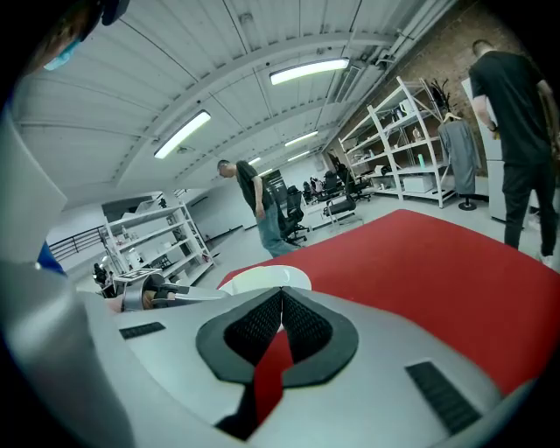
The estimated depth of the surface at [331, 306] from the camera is 72 mm.
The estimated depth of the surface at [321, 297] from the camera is 85 mm.
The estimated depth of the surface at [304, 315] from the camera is 76 mm.
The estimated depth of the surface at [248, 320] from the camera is 66 mm.
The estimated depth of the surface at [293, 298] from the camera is 88 mm.
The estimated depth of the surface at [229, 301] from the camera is 79 mm.
